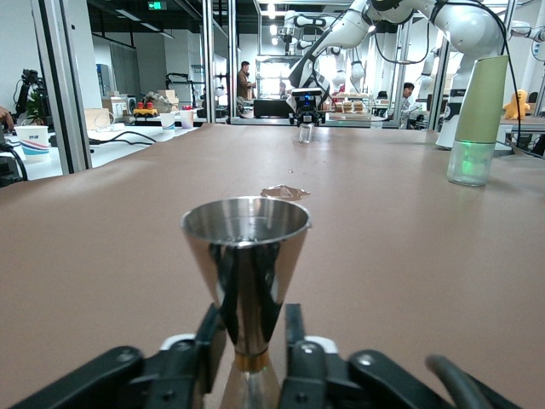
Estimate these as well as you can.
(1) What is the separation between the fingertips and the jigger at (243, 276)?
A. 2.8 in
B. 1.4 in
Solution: A.
